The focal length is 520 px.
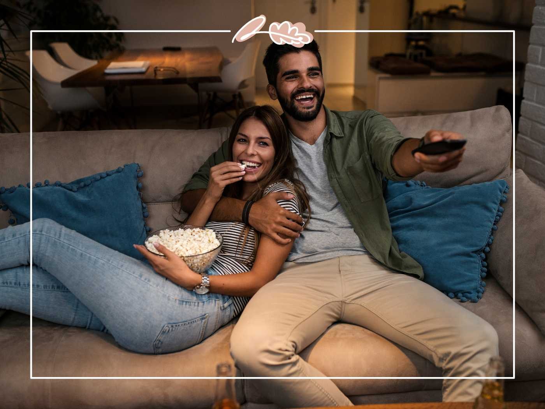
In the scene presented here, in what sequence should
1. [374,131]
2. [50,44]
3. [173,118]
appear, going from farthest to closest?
[173,118]
[50,44]
[374,131]

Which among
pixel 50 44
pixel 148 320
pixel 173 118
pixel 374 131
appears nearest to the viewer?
pixel 148 320

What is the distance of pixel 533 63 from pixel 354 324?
1399mm

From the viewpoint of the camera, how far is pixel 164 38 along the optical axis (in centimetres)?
586

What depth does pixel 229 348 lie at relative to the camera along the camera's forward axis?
133 centimetres

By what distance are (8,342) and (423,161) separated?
1155 mm

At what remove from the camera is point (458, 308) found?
4.32ft

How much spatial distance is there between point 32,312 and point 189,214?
21.5 inches

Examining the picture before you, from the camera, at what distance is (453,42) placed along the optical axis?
644 cm

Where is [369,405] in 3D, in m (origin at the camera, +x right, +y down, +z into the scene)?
(0.19, 0.39, 1.00)

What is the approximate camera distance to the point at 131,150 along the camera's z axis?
1806 mm

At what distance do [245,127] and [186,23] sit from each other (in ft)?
15.5

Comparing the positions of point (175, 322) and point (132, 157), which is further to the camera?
point (132, 157)

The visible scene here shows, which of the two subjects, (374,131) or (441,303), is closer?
(441,303)

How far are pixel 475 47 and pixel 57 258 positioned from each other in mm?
5693

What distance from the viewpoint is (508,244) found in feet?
4.98

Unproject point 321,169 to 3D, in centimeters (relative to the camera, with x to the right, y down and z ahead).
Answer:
(15, -11, 163)

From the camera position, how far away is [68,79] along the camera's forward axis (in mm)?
3395

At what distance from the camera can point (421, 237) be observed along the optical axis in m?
1.59

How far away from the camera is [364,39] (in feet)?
20.5

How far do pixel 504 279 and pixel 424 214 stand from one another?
11.7 inches

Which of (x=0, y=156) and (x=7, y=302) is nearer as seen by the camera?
(x=7, y=302)

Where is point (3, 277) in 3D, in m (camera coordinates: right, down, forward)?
(-0.72, 0.19, 1.39)
